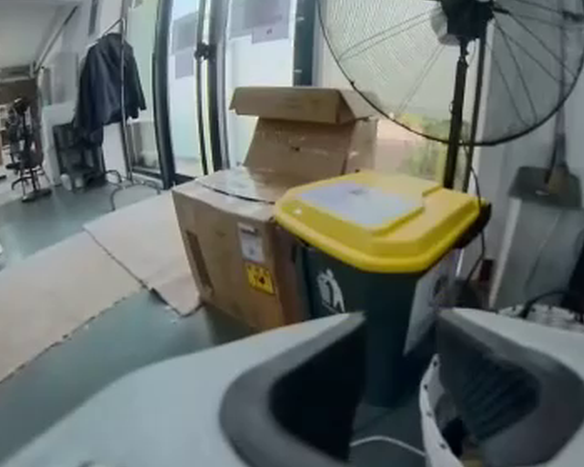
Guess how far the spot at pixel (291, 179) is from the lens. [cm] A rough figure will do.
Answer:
Roughly 91 centimeters.
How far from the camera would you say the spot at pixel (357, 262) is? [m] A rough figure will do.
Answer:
Roughly 0.37 meters.
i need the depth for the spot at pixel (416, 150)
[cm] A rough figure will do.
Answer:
Roughly 117 centimeters.
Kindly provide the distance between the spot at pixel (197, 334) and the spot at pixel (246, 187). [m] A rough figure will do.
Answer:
Roughly 0.56 meters.
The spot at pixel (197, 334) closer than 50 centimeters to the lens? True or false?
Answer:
False.
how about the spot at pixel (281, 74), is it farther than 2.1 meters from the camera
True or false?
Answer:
False.
